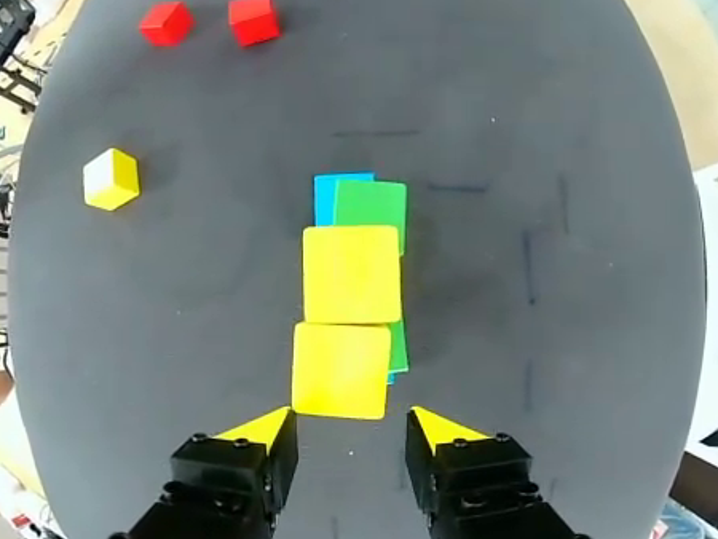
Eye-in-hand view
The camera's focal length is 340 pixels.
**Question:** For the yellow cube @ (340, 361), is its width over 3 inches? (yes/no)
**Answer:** no

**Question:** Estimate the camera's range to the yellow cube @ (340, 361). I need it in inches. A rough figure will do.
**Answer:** I'd estimate 4 inches.

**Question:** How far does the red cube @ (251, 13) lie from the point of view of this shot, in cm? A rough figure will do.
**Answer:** About 16 centimeters from the camera.

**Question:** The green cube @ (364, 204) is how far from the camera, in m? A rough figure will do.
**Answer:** Close to 0.13 meters.

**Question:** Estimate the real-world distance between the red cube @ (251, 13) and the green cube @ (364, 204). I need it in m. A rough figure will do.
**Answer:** Somewhere around 0.18 meters.

